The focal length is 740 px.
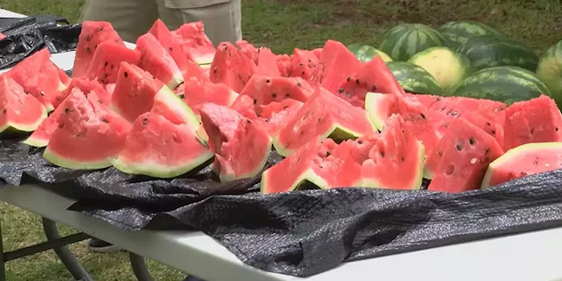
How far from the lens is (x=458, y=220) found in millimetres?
1137

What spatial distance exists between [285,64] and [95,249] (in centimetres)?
166

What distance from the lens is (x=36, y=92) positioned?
1722mm

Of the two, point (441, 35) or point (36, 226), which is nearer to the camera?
point (441, 35)

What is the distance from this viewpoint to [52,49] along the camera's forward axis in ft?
8.15

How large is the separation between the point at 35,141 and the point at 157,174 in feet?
1.18

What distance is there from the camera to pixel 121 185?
1.29 meters

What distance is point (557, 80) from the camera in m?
2.03

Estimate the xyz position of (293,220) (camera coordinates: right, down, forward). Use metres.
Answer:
(0.02, 0.12, 1.13)

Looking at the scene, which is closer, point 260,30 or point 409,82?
point 409,82

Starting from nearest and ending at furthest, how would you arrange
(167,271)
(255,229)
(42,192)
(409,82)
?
(255,229) < (42,192) < (409,82) < (167,271)

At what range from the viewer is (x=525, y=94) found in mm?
1860

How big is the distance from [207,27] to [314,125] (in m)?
1.63

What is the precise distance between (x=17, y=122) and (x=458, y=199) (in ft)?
3.09

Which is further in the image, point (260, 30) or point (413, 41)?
point (260, 30)

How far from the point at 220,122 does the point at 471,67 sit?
102 cm

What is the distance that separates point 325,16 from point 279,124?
18.7 feet

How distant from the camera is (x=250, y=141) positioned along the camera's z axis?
4.39ft

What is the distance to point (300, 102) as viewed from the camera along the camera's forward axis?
1545 millimetres

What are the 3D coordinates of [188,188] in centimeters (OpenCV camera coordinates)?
(-15, 8, 122)

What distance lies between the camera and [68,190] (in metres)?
1.31

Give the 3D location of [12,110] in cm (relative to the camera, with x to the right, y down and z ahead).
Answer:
(-58, -6, 158)

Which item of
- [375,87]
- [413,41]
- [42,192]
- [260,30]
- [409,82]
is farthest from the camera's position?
[260,30]
